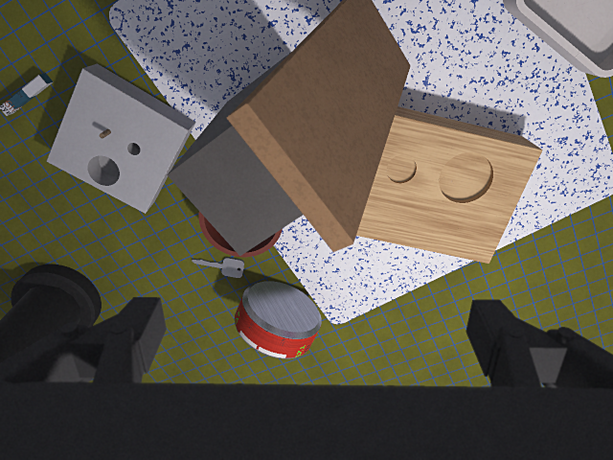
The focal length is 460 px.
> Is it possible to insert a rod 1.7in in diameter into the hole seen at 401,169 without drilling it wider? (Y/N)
N
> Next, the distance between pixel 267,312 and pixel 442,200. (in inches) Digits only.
7.6
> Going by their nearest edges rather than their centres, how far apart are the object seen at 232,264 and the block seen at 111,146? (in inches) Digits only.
2.9
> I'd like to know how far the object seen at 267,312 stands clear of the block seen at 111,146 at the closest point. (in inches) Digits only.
4.8
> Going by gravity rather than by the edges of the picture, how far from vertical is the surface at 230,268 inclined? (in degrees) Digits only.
90
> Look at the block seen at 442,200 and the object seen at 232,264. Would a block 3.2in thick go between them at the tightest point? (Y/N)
Y
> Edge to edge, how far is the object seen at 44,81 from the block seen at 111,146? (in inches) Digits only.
1.1
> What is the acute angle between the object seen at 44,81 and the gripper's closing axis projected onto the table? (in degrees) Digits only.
32
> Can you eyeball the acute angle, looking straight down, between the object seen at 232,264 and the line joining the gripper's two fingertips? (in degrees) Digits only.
12
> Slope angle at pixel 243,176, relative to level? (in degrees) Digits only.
0
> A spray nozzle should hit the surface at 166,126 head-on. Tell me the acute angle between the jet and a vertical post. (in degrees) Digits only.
0
